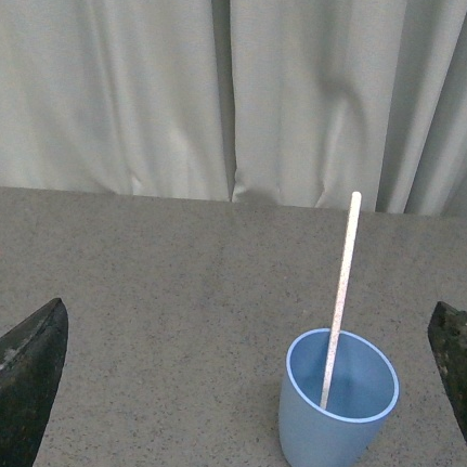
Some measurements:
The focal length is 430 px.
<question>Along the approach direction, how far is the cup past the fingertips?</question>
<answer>10.2 cm</answer>
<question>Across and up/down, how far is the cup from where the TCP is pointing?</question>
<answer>right: 7.5 cm; down: 16.9 cm</answer>
